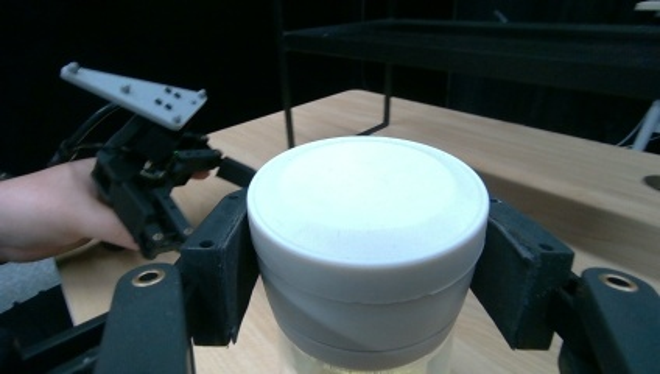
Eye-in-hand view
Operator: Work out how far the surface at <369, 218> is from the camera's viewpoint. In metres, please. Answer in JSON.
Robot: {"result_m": 0.050}
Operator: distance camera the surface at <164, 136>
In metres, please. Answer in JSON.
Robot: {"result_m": 0.153}
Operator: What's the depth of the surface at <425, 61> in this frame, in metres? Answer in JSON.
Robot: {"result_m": 0.161}
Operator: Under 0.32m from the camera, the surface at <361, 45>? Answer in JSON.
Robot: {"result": true}
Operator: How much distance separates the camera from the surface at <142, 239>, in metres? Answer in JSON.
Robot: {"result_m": 0.133}
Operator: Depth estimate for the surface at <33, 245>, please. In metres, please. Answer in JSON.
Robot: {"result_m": 0.158}
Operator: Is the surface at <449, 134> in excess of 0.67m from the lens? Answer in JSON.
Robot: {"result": false}
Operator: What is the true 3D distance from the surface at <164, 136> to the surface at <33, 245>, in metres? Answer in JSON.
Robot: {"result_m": 0.082}
